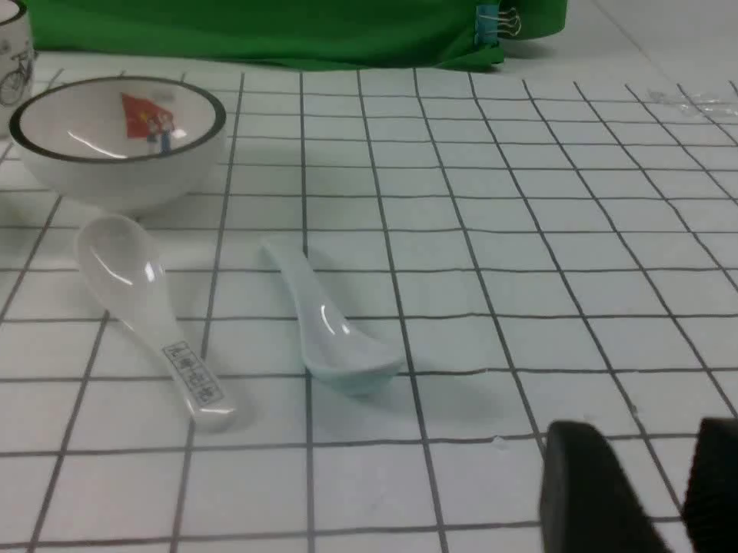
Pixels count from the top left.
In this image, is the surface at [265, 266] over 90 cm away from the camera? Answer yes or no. No
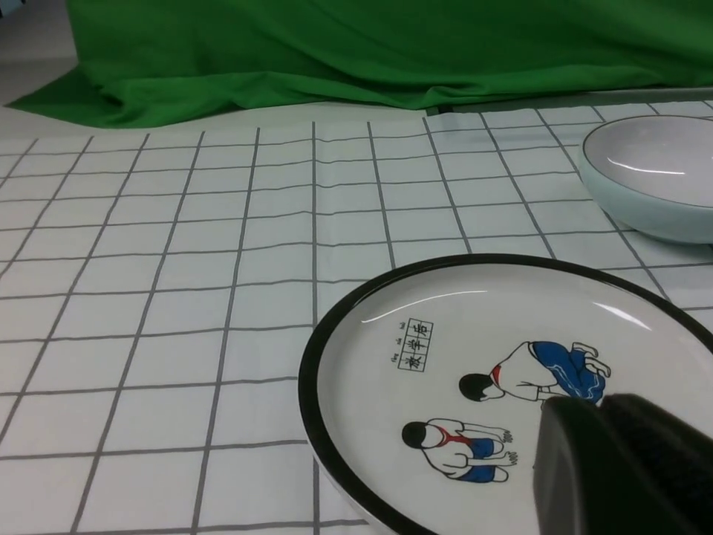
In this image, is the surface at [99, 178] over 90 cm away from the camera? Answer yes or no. No
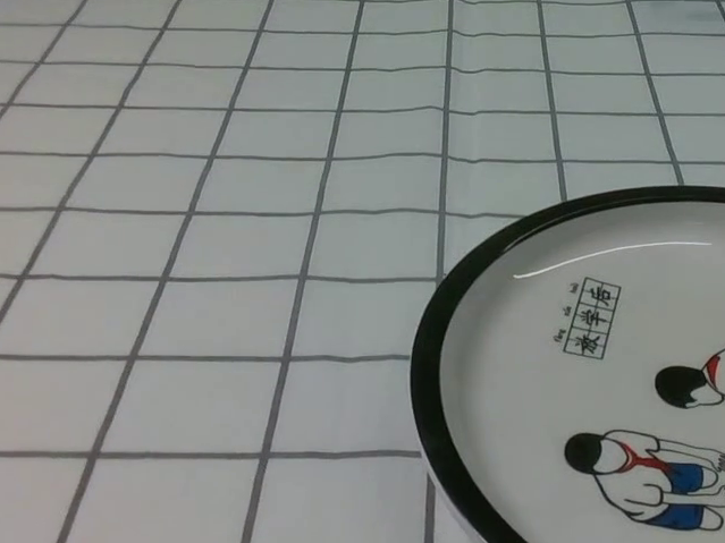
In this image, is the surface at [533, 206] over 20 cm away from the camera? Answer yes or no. Yes
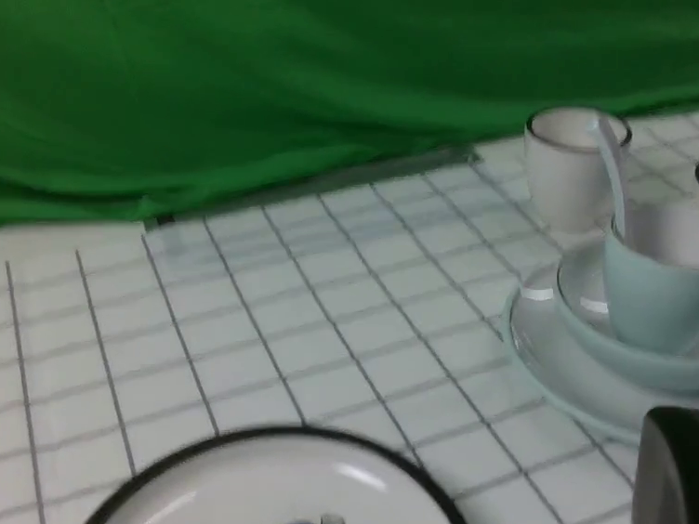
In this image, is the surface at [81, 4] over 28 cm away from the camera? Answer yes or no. Yes
